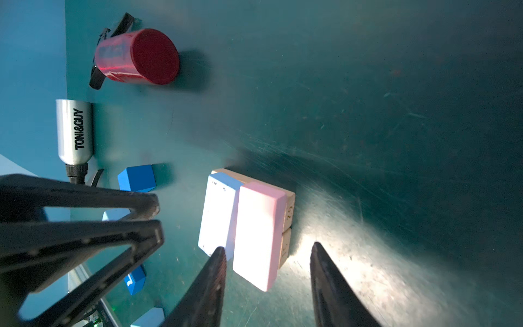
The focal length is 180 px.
(1) If a robot cleared objects in order of distance from the camera, nearest first, would the light-blue block near (137, 177) be cleared before the pink block near (262, 202)?
Solution: no
(2) If this photo were flipped horizontally, would the light-blue block near (137, 177) appear on the right or left side of the gripper?
Solution: right
(3) If the camera fired its flash, would the light-blue block near (137, 177) catch more of that light than the pink block near (262, 202)?
Solution: no
(4) If your gaze crosses the photo side to side and lands on the pink block near (262, 202) later than the light-blue block near (137, 177), which edge is it heading toward, left or right?
Solution: right
